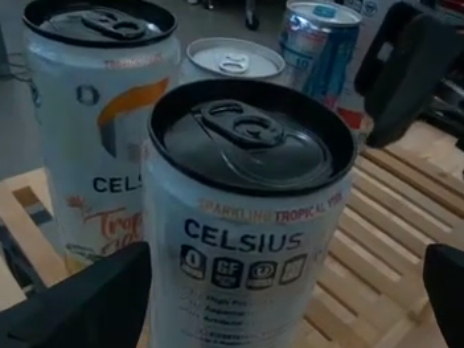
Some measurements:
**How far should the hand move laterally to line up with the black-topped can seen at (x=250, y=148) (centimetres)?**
The off-center distance of the black-topped can seen at (x=250, y=148) from the gripper centerline is 1.2 centimetres left.

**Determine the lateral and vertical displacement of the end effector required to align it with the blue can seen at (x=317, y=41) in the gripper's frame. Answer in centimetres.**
The sideways and vertical offset from the gripper's axis to the blue can seen at (x=317, y=41) is 2.7 centimetres right and 5.2 centimetres up.

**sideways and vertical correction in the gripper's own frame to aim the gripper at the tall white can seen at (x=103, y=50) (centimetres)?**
In the gripper frame, pointing the fingers straight at the tall white can seen at (x=103, y=50) calls for a shift of 6.0 centimetres left and 5.1 centimetres up.

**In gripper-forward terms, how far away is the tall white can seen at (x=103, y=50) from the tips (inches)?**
Counting only the direction the gripper points, the tall white can seen at (x=103, y=50) is ahead of the jaw tips by 1.9 inches.

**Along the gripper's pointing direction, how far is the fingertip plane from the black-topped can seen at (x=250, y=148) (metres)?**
Looking down the gripper's axis, the fingertips are behind the black-topped can seen at (x=250, y=148) by 0.005 metres.

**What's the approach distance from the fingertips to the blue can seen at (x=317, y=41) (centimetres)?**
Only counting the approach direction, the blue can seen at (x=317, y=41) is forward of the fingertip plane by 18.8 centimetres.

